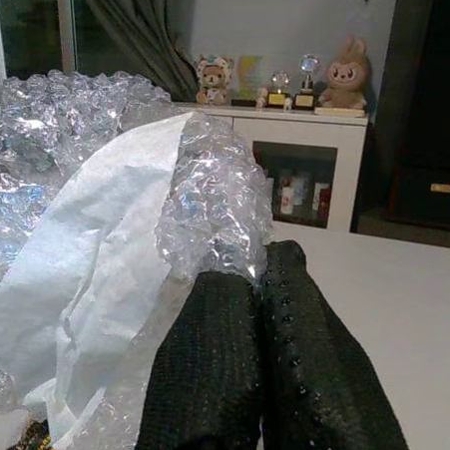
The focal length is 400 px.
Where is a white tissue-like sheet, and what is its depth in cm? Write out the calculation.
Location: (77, 293)
Endpoints: (17, 398), (181, 114)
Apparent size = √((181 - 17)² + (398 - 114)²) = 328 px
Actual size ≈ 9.8 cm
Distance = focal length × actual size / apparent size = 400 × 9.8 / 328 = 12.0 cm
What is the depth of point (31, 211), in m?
0.124
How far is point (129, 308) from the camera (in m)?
0.103
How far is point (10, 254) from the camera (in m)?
0.121
